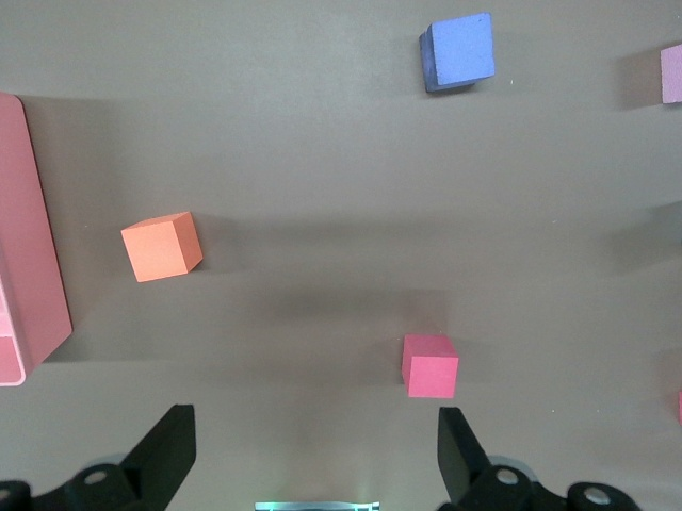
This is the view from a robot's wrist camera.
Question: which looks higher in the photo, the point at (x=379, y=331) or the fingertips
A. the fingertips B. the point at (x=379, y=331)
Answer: B

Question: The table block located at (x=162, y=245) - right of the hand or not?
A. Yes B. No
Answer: B

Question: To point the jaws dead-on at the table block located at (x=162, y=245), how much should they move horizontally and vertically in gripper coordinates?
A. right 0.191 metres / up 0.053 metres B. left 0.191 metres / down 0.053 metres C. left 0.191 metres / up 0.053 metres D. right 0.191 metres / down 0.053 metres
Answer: C

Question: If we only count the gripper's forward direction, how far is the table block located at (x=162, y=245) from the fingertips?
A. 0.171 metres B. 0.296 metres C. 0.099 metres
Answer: B

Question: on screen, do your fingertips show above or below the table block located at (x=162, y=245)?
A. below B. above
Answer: A

